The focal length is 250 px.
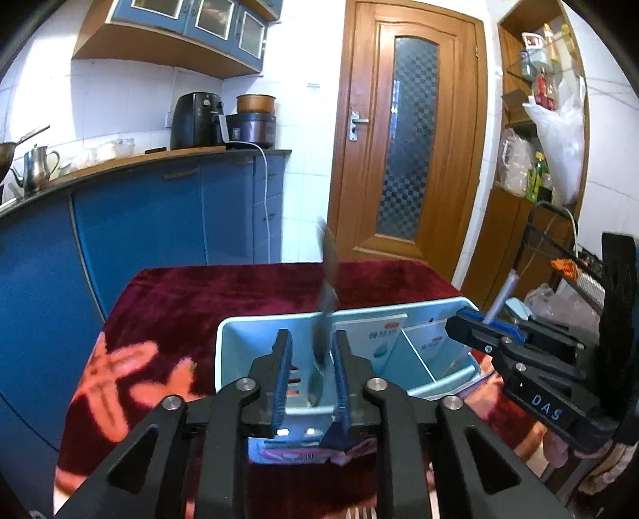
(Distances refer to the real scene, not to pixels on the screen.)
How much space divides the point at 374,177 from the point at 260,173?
0.635 m

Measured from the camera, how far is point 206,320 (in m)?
0.287

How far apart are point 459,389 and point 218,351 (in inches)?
5.82

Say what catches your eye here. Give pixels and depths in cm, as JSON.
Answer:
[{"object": "flat steel spatula", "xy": [326, 319], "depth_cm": 11.2}, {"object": "light blue divided organizer", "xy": [256, 331], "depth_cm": 14.3}, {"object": "table", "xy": [200, 295], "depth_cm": 33.1}]

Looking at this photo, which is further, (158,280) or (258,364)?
(158,280)

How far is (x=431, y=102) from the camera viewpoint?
1.012m

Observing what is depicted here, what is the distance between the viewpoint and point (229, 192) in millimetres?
910

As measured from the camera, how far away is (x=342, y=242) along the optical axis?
5.024 ft

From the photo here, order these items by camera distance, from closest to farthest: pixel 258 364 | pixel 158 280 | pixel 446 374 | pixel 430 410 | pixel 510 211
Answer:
1. pixel 430 410
2. pixel 258 364
3. pixel 446 374
4. pixel 158 280
5. pixel 510 211

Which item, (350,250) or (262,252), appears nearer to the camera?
(262,252)

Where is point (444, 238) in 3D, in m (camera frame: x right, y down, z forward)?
(0.789, -0.214, 1.340)

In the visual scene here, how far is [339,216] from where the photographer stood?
1462 mm

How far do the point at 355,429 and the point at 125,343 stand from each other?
29.4 cm

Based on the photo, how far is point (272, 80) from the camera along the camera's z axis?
115.3 centimetres

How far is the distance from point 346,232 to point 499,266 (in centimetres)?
91.6

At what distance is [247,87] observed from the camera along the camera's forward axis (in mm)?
1201

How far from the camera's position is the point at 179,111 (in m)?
0.806

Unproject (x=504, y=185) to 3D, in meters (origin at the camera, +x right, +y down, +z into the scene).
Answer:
(0.926, -0.429, 0.880)
